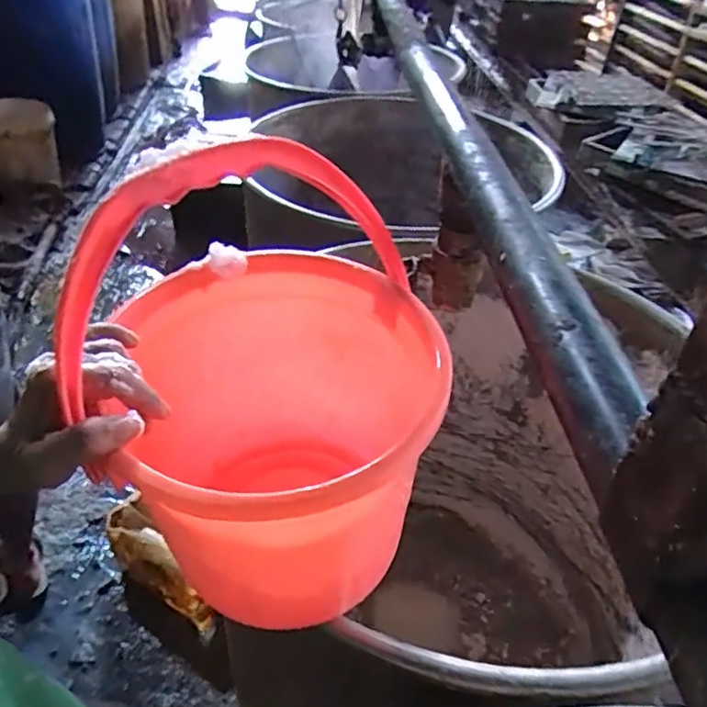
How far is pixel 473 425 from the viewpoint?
4.823 ft

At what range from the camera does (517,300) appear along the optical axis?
1.341ft

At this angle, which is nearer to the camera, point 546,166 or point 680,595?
point 680,595

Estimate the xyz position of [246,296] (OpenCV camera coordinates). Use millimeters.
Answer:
(-105, -57, 595)

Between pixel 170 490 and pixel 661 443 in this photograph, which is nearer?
pixel 661 443

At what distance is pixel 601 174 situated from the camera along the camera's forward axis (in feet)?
7.056

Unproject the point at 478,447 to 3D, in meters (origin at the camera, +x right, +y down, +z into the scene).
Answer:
(0.312, 0.234, 1.503)

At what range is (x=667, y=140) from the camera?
2071 mm

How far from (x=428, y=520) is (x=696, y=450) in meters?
1.513

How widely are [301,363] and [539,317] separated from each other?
328mm

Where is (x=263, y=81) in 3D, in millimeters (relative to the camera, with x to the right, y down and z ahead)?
(-344, -1047, 2323)

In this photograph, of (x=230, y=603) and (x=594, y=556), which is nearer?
(x=230, y=603)

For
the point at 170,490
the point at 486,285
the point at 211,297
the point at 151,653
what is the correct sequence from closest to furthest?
the point at 170,490 → the point at 211,297 → the point at 486,285 → the point at 151,653

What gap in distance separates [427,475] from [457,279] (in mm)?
1054

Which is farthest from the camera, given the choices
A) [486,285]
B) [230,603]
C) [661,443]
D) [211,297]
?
[486,285]

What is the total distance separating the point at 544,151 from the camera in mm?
1718

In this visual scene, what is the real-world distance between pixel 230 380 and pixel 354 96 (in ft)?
5.801

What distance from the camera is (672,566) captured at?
0.741 ft

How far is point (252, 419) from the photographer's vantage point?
691mm

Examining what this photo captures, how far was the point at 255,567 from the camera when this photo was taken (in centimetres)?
46.1

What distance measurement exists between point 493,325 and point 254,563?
36.45 inches

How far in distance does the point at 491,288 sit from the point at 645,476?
0.998m

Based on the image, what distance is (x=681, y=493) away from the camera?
216mm
